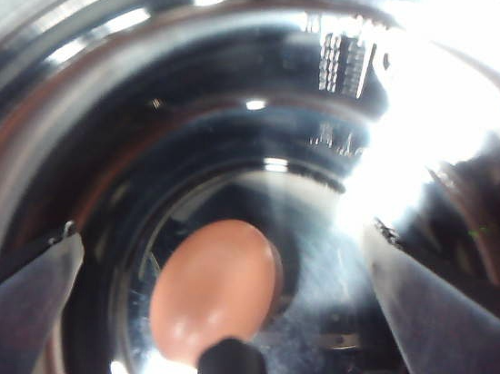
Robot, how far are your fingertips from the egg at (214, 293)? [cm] 2.4 cm
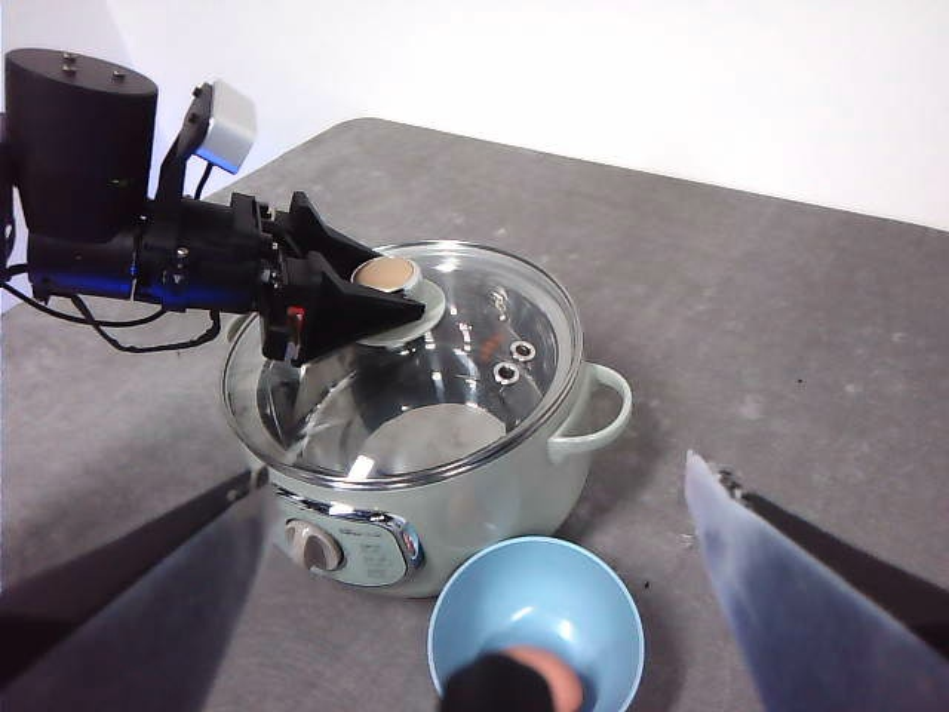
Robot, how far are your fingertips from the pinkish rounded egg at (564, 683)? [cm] 29.7 cm
